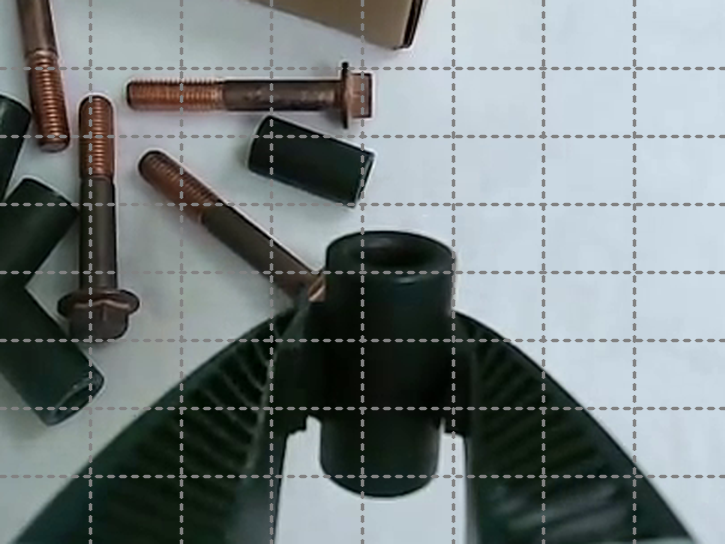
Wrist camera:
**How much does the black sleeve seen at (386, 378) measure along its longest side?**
Best guess, 4 centimeters.

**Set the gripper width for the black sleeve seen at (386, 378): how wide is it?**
Something like 2 centimeters.

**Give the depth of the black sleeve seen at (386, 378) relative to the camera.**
The depth is 13 centimeters.

